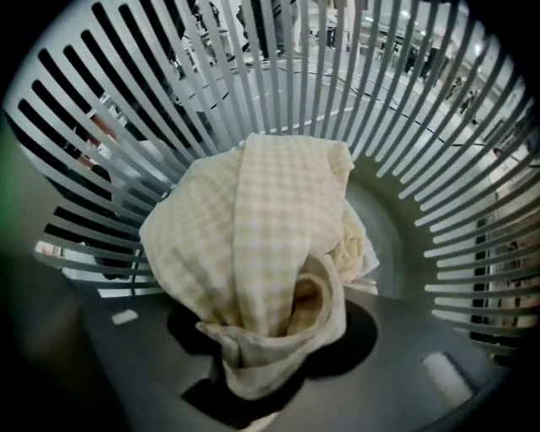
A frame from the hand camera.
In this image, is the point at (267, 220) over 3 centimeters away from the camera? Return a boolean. true
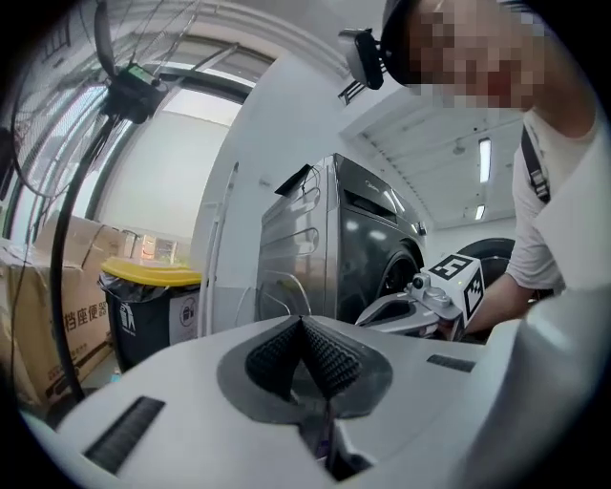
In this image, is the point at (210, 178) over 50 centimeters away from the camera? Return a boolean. true
